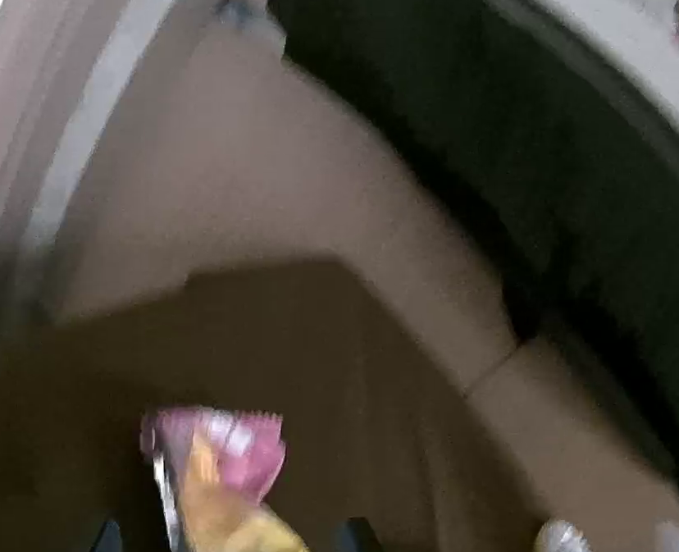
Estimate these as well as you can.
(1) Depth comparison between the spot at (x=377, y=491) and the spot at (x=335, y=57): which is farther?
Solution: The spot at (x=335, y=57).
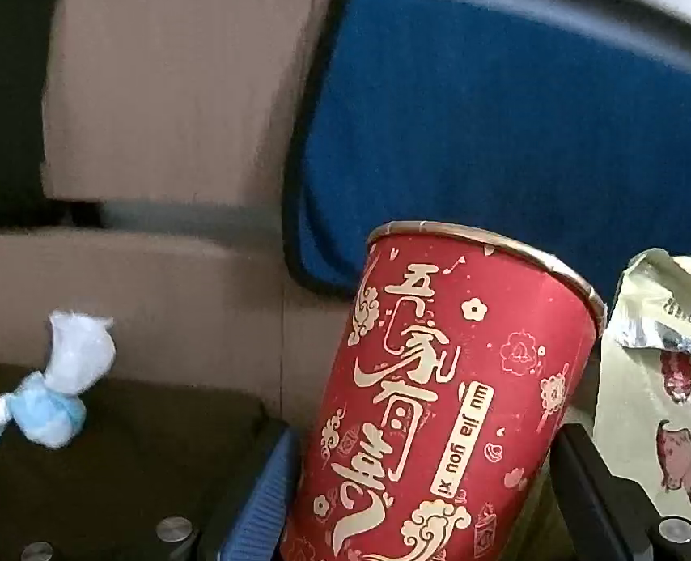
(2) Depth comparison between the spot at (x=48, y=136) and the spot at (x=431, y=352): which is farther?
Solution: The spot at (x=48, y=136).
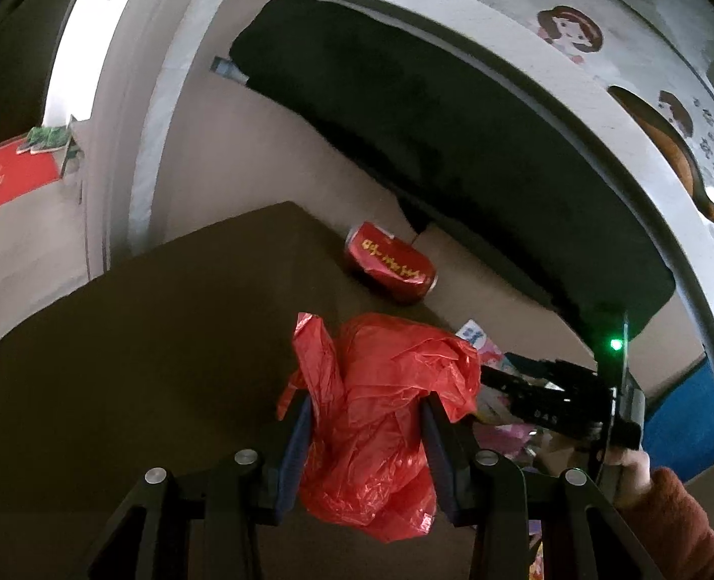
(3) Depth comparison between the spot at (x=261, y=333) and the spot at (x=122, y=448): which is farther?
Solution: The spot at (x=261, y=333).
